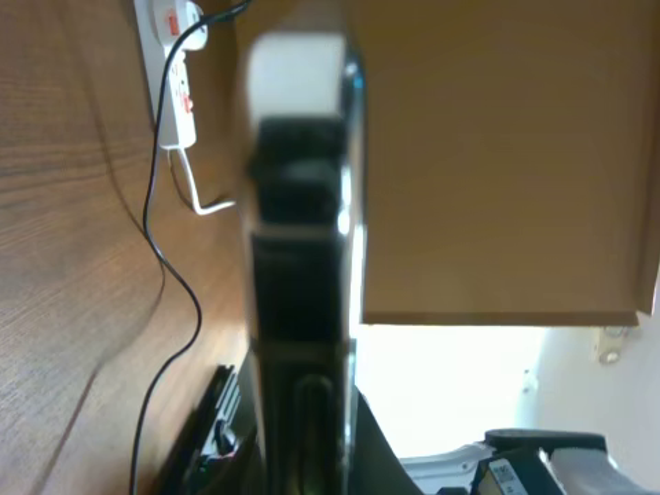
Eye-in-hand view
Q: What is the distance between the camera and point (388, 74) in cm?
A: Somewhere near 80.9 centimeters.
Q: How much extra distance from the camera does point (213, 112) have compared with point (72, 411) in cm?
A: Just about 35.6 centimeters.
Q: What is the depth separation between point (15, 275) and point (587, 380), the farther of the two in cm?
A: By about 224.4 centimeters.
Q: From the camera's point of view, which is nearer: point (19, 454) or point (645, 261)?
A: That's point (19, 454).
